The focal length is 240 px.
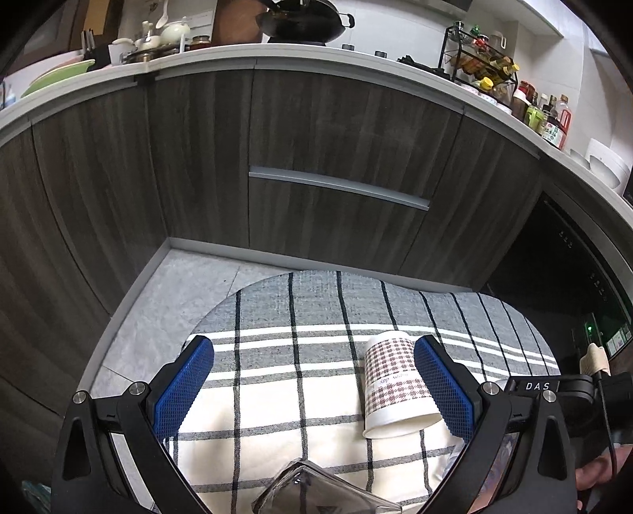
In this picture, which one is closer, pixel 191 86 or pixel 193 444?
pixel 193 444

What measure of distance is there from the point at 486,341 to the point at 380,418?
240mm

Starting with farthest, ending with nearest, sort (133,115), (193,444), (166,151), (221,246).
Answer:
(221,246) → (166,151) → (133,115) → (193,444)

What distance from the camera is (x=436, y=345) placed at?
0.094 metres

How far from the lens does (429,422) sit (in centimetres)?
17.6

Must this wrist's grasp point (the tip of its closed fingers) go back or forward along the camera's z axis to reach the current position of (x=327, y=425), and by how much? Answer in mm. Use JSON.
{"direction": "forward", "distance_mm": 66}

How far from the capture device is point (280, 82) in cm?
51.2

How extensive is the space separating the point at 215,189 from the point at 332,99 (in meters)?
0.485

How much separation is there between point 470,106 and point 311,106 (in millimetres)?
464

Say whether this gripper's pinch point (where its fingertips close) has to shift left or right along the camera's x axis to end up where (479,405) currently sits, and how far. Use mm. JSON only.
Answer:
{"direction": "right", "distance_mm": 55}

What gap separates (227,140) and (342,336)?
669 mm

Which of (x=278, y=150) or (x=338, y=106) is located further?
(x=278, y=150)

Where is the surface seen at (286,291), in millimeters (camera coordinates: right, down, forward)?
(-35, 29, 309)

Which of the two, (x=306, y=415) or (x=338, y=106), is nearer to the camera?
(x=306, y=415)

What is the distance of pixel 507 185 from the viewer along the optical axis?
60.5cm

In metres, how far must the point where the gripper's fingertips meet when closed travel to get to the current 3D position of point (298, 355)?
0.132

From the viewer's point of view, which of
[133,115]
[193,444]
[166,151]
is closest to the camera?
[193,444]

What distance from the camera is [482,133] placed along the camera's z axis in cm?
51.6

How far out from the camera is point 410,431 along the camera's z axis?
7.53 inches

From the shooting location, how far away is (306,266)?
0.978 metres

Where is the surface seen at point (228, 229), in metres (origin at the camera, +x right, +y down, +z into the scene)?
(-0.325, -0.151, 0.879)

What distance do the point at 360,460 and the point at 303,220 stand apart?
2.437ft

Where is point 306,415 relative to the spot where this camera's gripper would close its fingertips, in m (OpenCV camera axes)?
(-0.007, 0.104, 0.071)

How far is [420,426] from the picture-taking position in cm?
18.6

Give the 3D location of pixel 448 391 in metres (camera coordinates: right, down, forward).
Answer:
(0.050, 0.046, 0.072)

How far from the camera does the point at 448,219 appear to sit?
2.449 ft

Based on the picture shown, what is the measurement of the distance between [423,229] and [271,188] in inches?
21.20
